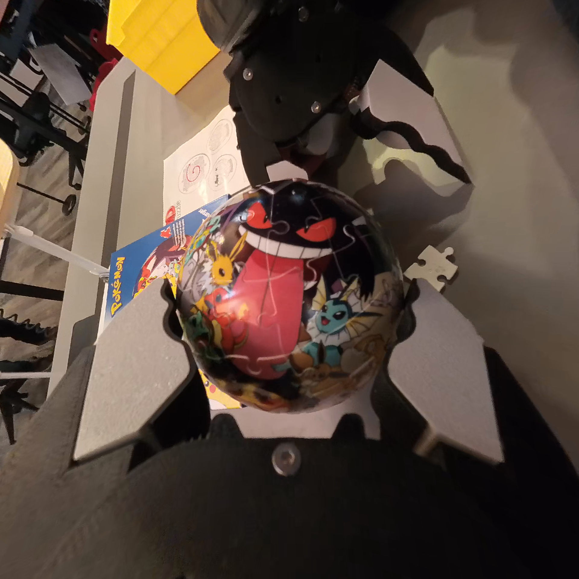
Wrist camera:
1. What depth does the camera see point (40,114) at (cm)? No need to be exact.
Approximately 194 cm.
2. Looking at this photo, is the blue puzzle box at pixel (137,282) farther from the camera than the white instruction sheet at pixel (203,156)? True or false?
False.
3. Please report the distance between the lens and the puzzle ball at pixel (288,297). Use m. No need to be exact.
Approximately 0.09 m.
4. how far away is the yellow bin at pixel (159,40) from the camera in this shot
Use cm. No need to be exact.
Approximately 36 cm.
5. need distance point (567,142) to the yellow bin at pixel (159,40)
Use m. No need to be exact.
Approximately 0.50 m.
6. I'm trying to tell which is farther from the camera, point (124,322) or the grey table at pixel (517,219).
The grey table at pixel (517,219).
